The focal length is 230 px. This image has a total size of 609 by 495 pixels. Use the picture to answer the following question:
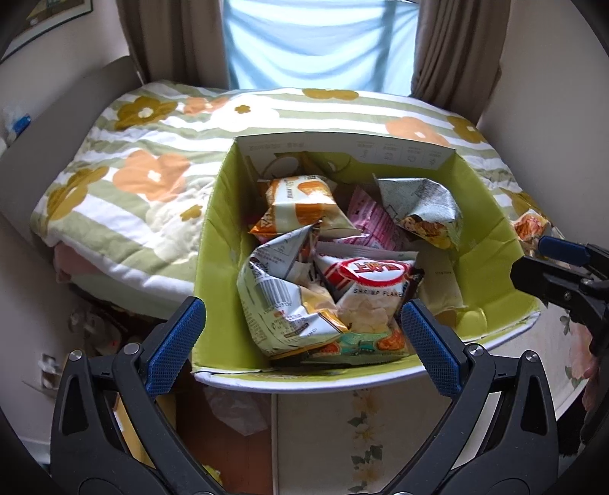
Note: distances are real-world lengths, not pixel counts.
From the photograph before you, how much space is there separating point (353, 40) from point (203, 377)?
1481mm

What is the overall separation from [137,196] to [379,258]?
0.608 metres

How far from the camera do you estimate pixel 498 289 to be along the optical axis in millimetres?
195

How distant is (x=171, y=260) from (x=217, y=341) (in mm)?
402

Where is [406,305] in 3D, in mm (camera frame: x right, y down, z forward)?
(48, 34, 99)

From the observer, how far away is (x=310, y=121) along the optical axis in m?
0.813

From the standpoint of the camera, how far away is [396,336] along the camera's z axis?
0.646 ft

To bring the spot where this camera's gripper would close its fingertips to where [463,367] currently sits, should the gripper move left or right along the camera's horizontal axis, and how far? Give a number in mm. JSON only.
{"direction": "right", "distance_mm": 53}

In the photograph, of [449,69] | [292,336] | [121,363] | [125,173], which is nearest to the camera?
[121,363]

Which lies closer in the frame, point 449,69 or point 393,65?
point 449,69

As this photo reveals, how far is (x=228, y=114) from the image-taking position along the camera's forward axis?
0.813 m

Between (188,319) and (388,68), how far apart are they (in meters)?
1.540

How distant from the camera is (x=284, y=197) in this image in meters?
0.225

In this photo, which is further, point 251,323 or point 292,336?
point 251,323

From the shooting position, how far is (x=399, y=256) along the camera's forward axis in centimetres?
23.1

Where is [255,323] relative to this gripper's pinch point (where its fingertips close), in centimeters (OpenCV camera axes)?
(-3.7, 3.4, 4.1)

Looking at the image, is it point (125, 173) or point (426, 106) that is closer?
point (125, 173)

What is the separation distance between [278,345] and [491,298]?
243 mm

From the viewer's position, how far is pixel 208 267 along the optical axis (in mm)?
161

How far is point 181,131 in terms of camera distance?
2.445 feet

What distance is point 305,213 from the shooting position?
0.218 meters

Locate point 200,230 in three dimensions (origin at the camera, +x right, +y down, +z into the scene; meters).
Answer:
(-0.241, -0.009, 0.513)

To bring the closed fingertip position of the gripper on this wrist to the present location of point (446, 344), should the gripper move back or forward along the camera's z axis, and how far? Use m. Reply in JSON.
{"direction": "back", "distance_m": 0.063}

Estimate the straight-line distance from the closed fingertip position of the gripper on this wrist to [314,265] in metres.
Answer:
0.077

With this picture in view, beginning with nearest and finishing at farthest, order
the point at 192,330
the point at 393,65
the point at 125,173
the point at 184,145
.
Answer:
the point at 192,330 < the point at 125,173 < the point at 184,145 < the point at 393,65

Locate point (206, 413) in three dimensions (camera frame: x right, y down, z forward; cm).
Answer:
(-36.1, 66.6, 62.7)

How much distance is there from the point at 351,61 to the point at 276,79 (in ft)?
1.499
